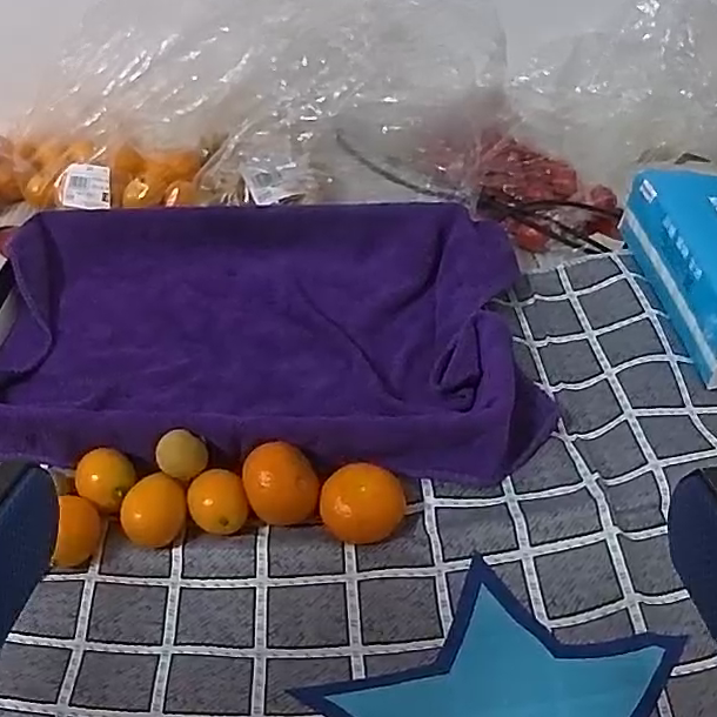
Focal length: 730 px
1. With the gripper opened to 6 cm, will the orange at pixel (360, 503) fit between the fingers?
Yes.
